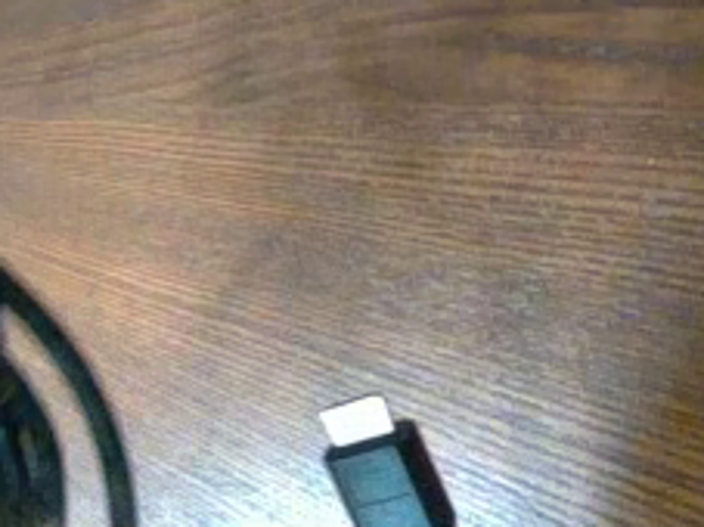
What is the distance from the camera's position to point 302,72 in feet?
0.892

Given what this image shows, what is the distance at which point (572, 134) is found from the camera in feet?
0.657

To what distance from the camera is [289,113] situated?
27.3 centimetres

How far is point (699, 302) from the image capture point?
175 millimetres

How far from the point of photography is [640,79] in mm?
190

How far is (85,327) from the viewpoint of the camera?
1.151 ft

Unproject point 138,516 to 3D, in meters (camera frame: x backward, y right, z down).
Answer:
(-0.306, -0.066, 0.078)

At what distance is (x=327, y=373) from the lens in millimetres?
246

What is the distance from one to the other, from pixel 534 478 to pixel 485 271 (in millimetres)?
44

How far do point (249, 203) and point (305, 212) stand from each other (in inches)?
1.07

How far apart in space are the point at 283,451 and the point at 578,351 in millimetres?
93

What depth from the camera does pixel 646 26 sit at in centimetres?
19.1

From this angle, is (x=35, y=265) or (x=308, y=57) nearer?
(x=308, y=57)

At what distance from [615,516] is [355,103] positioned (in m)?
0.120

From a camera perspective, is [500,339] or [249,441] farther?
[249,441]

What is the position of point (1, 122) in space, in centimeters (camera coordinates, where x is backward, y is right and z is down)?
(-44.5, -15.8, -6.4)

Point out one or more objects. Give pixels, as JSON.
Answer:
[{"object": "loose plug", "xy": [383, 494]}]

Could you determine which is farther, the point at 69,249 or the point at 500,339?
the point at 69,249
